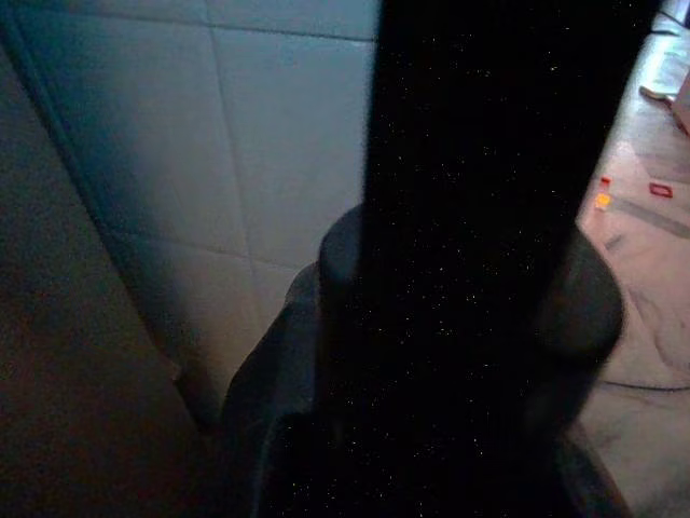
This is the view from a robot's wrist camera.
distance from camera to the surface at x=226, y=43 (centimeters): 30.3
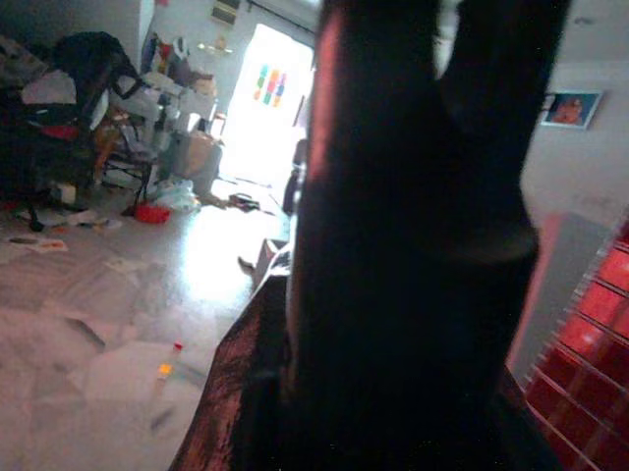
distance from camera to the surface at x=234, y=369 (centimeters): 6.1
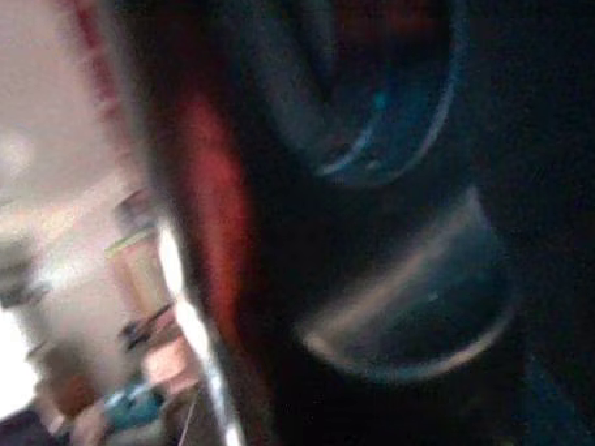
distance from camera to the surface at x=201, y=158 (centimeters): 6.3
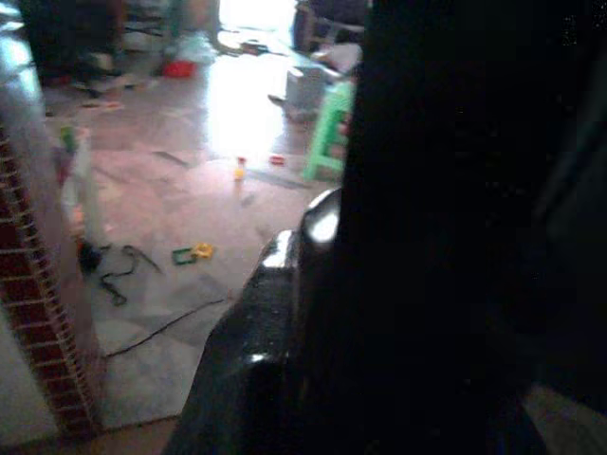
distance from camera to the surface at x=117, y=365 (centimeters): 94.2
